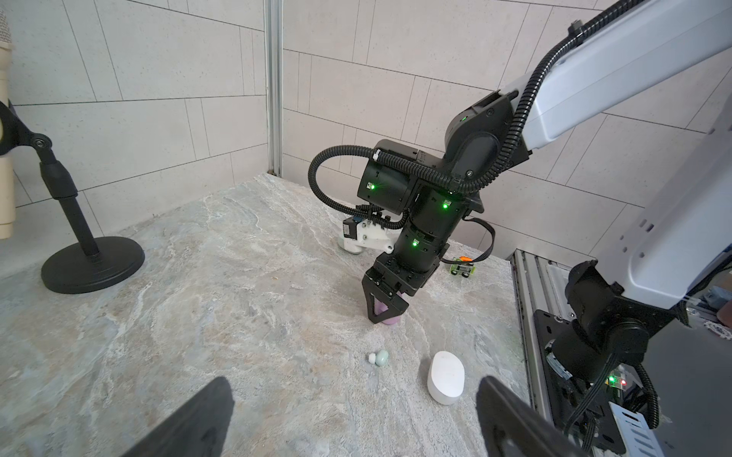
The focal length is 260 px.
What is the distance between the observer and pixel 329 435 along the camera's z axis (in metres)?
0.269

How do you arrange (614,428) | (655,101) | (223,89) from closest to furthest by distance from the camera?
(614,428) → (655,101) → (223,89)

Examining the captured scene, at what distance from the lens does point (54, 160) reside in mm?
314

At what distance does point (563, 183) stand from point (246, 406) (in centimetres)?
68.8

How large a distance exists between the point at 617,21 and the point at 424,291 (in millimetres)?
372

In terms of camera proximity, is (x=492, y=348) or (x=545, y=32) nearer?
(x=492, y=348)

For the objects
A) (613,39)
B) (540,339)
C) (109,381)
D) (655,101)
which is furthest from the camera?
(655,101)

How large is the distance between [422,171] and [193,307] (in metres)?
0.354

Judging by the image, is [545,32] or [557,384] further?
[545,32]

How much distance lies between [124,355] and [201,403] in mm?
329

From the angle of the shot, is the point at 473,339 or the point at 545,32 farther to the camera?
the point at 545,32

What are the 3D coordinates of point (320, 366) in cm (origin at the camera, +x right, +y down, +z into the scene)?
(-4.3, 14.8, 32.7)

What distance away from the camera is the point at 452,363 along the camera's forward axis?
12.97 inches

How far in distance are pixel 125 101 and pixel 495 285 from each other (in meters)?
0.754

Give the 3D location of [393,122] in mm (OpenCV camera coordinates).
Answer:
(98, -281, 635)

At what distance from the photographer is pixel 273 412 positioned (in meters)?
0.278

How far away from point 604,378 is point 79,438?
566 millimetres

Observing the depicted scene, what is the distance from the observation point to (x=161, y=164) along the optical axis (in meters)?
0.530

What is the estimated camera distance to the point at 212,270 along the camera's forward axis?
1.408 ft

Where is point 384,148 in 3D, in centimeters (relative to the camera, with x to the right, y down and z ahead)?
(3.3, -9.6, 27.9)

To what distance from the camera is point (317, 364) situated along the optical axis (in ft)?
1.076

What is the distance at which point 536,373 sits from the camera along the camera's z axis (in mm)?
359

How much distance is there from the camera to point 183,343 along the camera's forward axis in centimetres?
32.3
